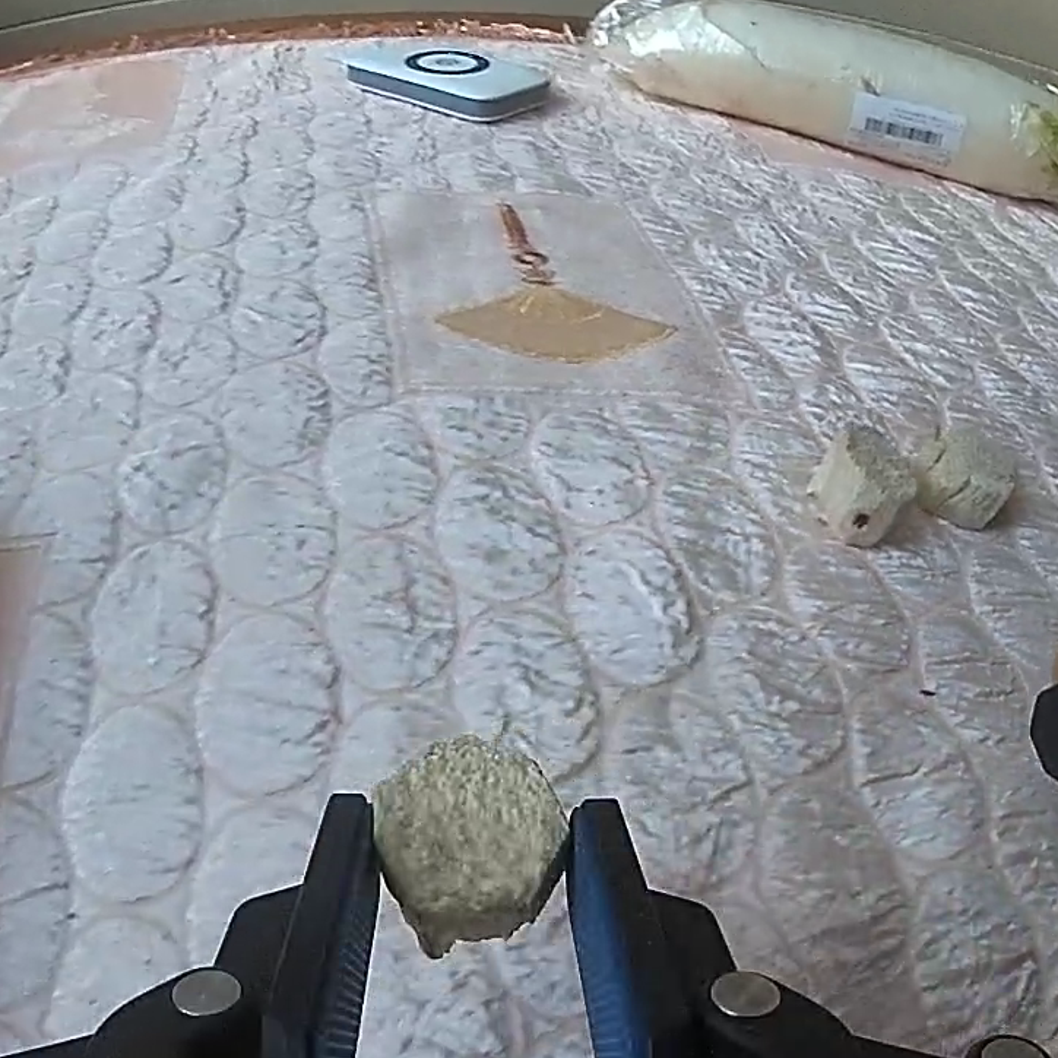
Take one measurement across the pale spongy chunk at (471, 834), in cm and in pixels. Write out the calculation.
Physical size ≈ 2.8 cm
Edge pixels: (445, 741), (501, 939)
Size in the image = √((501 − 445)² + (939 − 741)²) = 206 px
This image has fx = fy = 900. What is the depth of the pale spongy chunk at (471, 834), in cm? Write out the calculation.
Depth = focal length × physical size / size in the image = 900 × 2.8 / 206 = 12.2 cm
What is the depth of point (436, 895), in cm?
10.9
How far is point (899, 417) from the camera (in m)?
0.26
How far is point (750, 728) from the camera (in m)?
0.19
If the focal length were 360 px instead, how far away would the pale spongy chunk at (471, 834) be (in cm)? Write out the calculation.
Depth = focal length × physical size / size in the image = 360 × 2.8 / 206 = 4.9 cm
